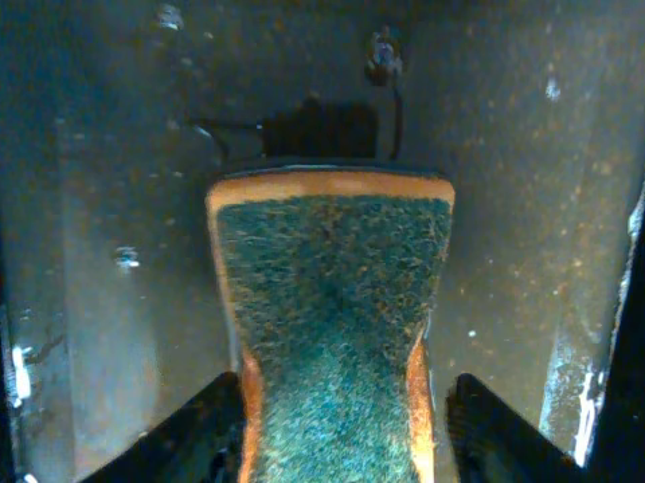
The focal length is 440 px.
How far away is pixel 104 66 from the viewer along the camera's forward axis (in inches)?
4.21

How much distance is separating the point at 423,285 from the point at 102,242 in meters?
0.083

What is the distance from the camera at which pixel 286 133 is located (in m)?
0.111

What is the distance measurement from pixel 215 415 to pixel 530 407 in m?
0.099

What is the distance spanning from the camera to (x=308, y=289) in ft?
0.293

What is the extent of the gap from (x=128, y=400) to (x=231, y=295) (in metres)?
0.062

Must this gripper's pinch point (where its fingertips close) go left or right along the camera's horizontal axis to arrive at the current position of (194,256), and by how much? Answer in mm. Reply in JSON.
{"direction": "left", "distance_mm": 38}

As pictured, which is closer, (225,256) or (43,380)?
(225,256)

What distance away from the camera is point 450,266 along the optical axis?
0.120 metres

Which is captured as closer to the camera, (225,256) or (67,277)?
(225,256)

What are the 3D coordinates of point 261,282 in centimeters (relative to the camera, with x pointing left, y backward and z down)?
(1.2, -9.0, 0.8)

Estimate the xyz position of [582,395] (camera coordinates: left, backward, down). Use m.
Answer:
(-0.080, -0.129, 0.048)

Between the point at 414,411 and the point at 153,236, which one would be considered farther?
the point at 153,236

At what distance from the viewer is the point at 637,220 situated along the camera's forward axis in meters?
0.117

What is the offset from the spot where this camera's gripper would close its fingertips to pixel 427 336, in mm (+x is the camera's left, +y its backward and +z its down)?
(-26, -29, -7)

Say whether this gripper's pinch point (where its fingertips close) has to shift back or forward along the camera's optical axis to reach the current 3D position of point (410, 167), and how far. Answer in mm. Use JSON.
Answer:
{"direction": "forward", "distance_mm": 18}

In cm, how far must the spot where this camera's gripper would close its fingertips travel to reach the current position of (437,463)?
6.0

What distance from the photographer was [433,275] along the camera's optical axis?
92 millimetres

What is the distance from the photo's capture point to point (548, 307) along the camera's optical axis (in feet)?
0.404

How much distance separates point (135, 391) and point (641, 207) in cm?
15.2

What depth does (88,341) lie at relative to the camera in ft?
0.402

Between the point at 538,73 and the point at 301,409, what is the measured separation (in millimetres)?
100

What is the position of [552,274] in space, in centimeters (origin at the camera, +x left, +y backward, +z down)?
(-6.6, -12.1, 0.9)

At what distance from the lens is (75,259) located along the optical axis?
11.7cm
